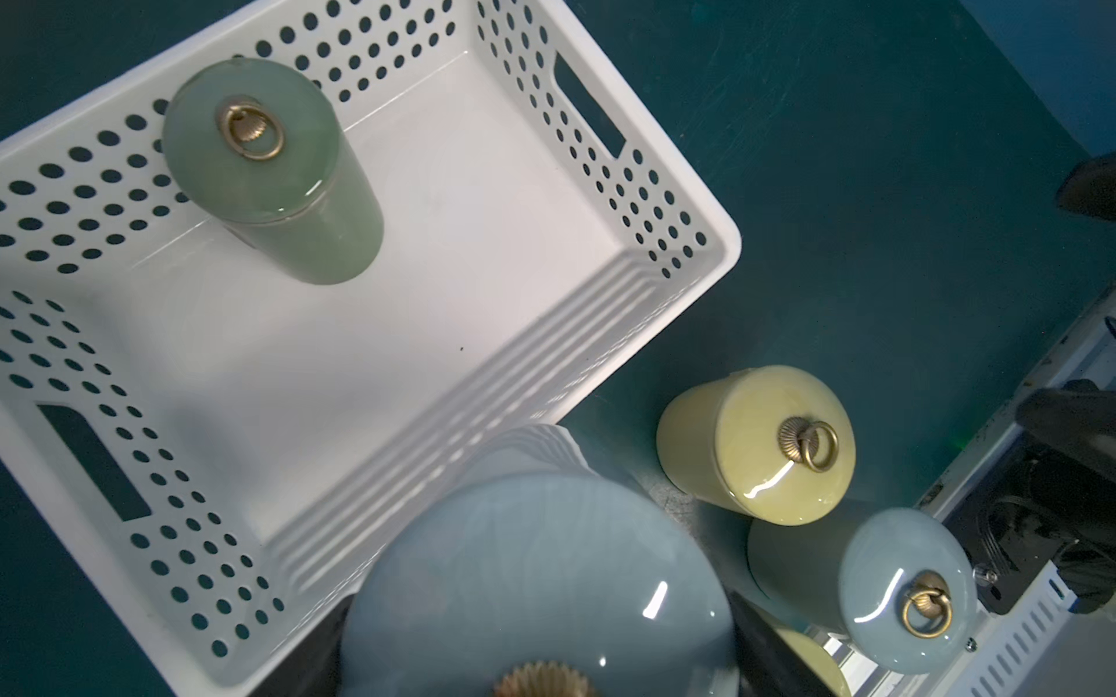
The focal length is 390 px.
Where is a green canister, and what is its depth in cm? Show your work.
Location: (261, 161)
Edge pixels: (232, 230), (330, 105)
Size in the image = sqrt((330 - 232)^2 + (230 - 105)^2) = 159 px
True size: about 7.3 cm
Depth = focal length * true size / size in the image = 390 * 7.3 / 159 = 17.9 cm
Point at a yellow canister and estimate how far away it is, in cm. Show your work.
Location: (753, 439)
Edge pixels: (737, 510), (781, 365)
Size in the image = sqrt((781 - 737)^2 + (510 - 365)^2) = 152 px
True size: about 7.5 cm
Depth = focal length * true size / size in the image = 390 * 7.5 / 152 = 19.2 cm
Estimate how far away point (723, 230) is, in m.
0.22
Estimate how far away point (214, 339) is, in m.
0.25
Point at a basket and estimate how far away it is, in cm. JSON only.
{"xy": [238, 417], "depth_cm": 24.7}
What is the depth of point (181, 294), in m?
0.25
